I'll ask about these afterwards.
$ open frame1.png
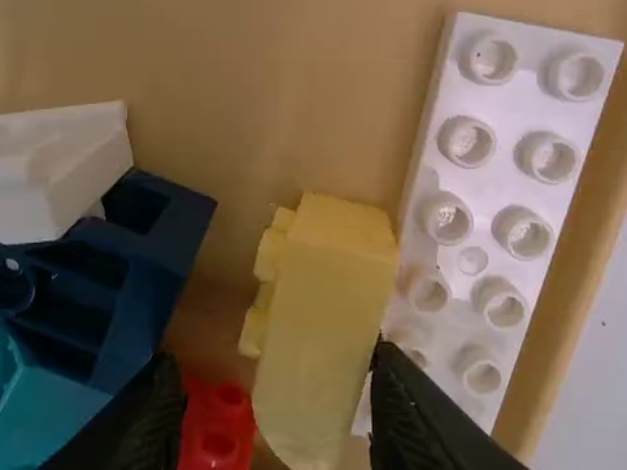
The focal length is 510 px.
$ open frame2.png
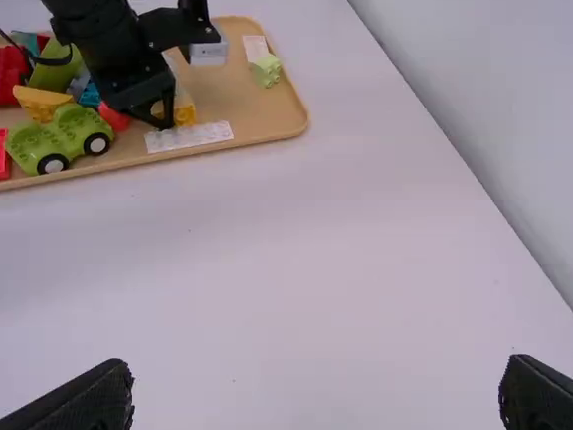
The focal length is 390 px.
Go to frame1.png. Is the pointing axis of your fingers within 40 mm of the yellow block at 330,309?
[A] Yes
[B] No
[A]
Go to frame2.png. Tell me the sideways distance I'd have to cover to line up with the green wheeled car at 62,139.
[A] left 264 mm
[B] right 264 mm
[A]
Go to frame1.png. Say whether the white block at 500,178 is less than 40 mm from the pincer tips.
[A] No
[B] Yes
[A]
